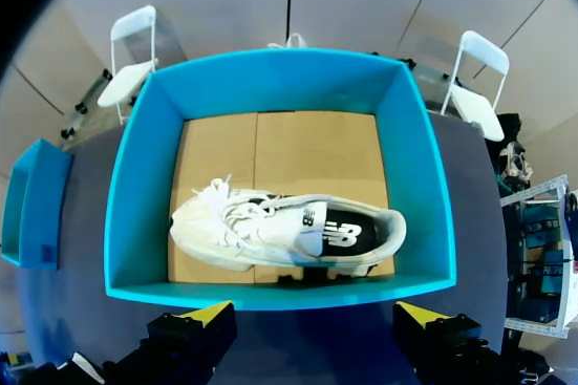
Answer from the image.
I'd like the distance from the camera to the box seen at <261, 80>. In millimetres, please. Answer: Estimated at 266mm.
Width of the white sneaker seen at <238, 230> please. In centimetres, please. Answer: I'd estimate 7.1cm.
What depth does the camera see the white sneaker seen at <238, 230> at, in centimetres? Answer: It's 22.5cm away.
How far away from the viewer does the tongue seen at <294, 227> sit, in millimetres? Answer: 211mm or so.
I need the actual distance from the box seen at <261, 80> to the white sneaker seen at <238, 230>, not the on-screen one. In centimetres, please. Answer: ~22.1cm
